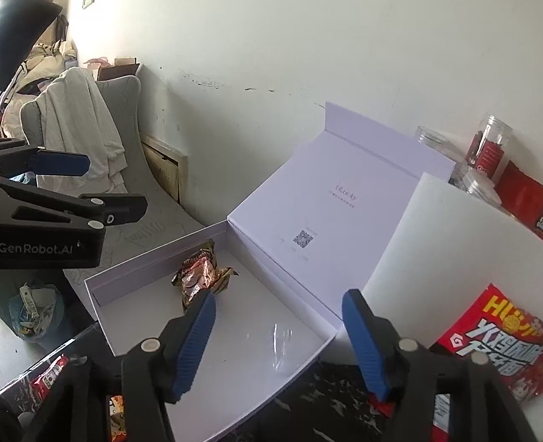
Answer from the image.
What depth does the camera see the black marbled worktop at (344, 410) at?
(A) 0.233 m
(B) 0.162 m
A
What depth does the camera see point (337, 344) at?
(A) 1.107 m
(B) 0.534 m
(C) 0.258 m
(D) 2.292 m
C
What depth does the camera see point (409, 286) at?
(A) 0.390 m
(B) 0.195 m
B
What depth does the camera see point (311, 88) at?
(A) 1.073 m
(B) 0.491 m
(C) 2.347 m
B
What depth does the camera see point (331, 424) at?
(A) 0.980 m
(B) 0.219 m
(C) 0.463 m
B
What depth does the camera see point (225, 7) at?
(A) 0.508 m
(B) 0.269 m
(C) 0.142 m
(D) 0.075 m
A
